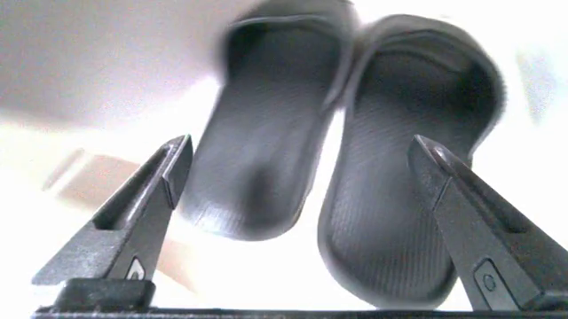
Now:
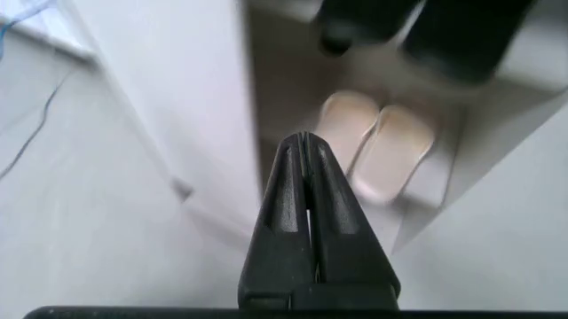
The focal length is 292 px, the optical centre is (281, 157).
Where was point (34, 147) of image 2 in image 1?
out of view
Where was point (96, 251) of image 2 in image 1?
out of view
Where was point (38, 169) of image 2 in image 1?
out of view
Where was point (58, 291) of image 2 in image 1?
out of view
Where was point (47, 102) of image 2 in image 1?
out of view
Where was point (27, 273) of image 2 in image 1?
out of view
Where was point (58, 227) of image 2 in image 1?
out of view
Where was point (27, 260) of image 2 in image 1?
out of view
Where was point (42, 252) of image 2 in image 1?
out of view
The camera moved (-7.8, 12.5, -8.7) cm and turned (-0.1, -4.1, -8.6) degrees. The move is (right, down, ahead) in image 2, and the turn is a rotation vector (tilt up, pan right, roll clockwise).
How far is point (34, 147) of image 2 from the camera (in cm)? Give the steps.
Same point in image 1: out of view, so can't triangulate
Depth: about 94.4 cm
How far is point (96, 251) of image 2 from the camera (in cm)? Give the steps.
Same point in image 1: out of view, so can't triangulate
Depth: about 76.4 cm
